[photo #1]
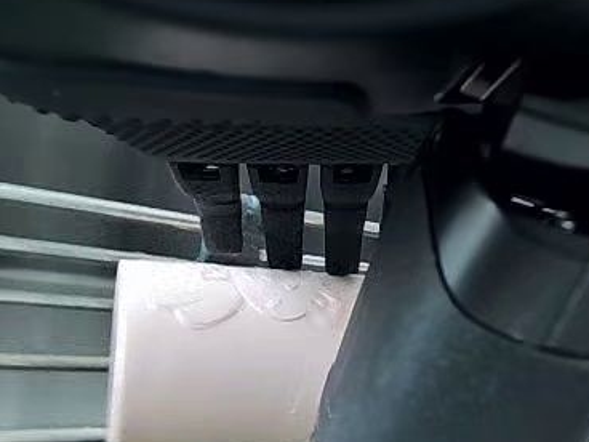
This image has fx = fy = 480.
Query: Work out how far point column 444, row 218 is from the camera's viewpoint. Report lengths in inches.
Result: About 2.7 inches
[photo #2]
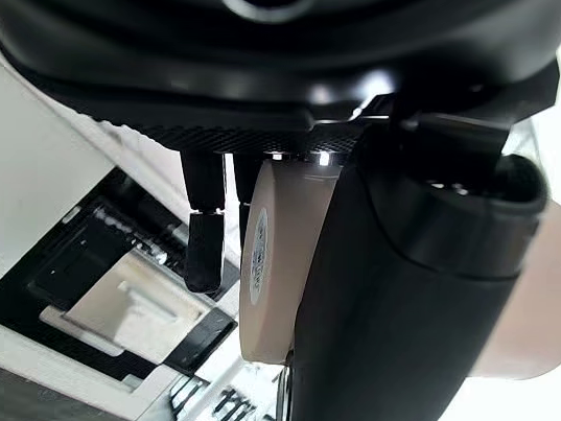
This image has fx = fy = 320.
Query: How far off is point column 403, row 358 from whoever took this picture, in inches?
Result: About 2.8 inches
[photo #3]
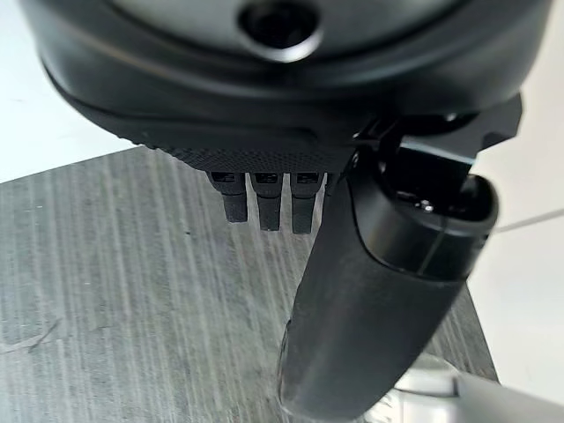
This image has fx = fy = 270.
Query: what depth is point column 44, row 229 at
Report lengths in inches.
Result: About 22.4 inches
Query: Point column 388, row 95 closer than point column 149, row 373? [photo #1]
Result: Yes
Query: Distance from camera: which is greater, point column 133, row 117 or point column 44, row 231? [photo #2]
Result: Point column 44, row 231
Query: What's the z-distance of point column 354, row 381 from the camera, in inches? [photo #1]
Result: About 3.5 inches
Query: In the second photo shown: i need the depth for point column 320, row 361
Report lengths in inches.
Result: About 3.3 inches
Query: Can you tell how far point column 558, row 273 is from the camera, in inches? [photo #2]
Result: About 3.5 inches
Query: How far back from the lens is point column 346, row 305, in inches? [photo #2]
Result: About 3.1 inches
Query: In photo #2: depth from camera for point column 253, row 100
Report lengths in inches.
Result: About 2.5 inches
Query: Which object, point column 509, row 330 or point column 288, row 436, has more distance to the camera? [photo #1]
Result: Point column 288, row 436
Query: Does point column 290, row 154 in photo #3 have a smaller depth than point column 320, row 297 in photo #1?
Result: Yes
